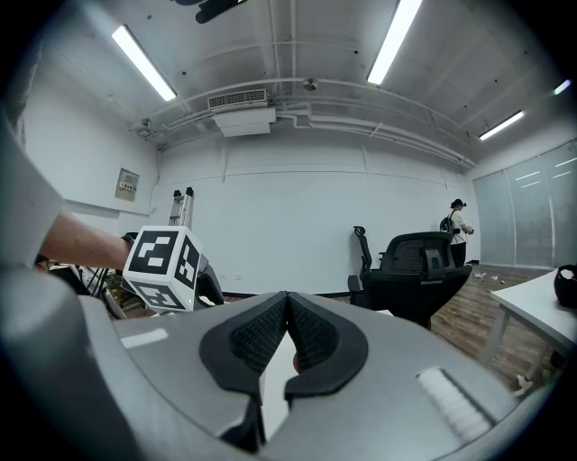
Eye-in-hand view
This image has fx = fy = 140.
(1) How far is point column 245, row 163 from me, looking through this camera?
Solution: 448.8 cm
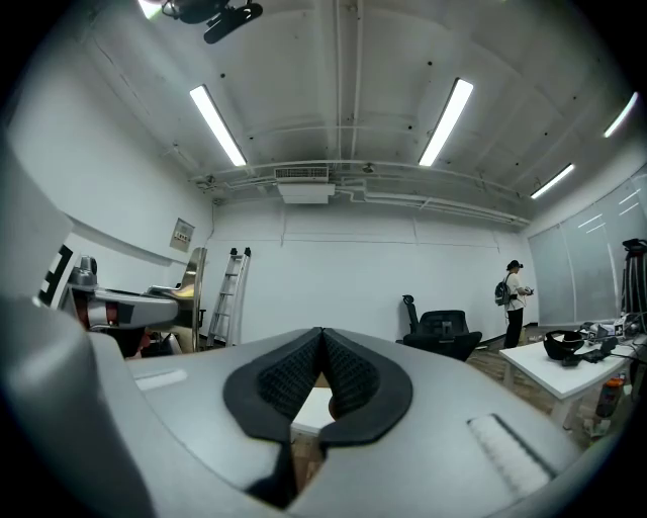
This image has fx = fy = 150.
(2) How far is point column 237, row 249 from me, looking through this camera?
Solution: 591.6 cm
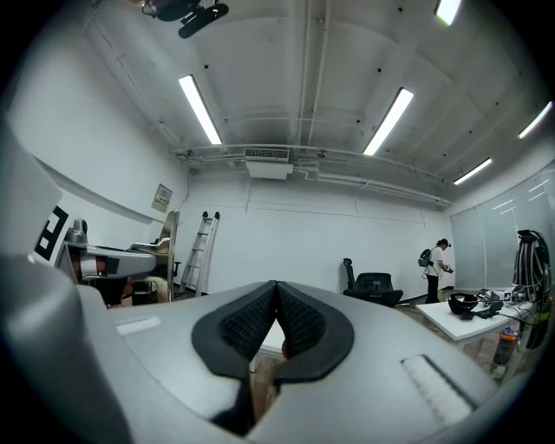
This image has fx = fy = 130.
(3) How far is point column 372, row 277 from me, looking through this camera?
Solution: 178.6 cm
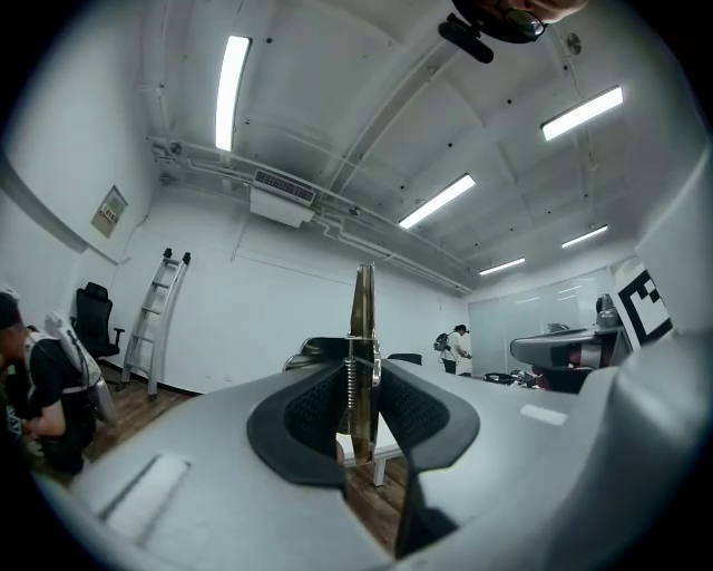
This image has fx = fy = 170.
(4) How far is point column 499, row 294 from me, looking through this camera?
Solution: 779.9 cm
